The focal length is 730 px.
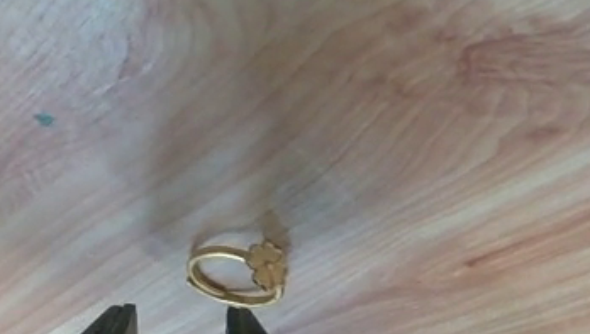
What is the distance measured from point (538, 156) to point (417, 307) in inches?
1.92

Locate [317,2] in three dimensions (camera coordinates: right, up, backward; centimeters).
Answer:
(0.3, 2.4, -11.1)

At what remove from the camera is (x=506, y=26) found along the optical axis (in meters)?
0.112

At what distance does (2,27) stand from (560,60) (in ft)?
0.285

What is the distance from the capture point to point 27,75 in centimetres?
12.2

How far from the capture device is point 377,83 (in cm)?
12.0

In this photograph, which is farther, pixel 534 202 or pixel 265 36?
pixel 534 202

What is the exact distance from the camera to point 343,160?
5.23 inches

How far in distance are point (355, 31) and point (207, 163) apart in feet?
0.125

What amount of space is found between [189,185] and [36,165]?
1.19 inches

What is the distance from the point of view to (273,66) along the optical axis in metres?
0.119

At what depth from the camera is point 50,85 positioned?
123mm

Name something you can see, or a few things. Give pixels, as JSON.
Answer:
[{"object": "small gold ring", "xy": [241, 272]}]

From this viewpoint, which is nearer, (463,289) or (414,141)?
(414,141)

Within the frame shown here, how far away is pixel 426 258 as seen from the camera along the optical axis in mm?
151

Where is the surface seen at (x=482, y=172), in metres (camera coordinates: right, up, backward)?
(0.032, -0.001, -0.133)

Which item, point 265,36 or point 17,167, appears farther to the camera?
point 17,167

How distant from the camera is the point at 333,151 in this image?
0.131m
